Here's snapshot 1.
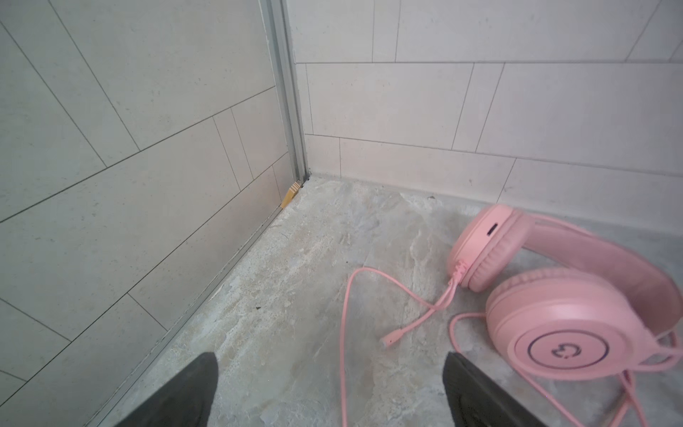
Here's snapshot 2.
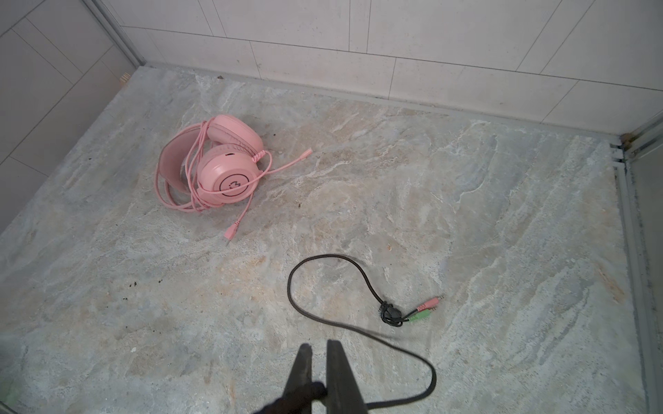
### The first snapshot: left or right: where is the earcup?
right

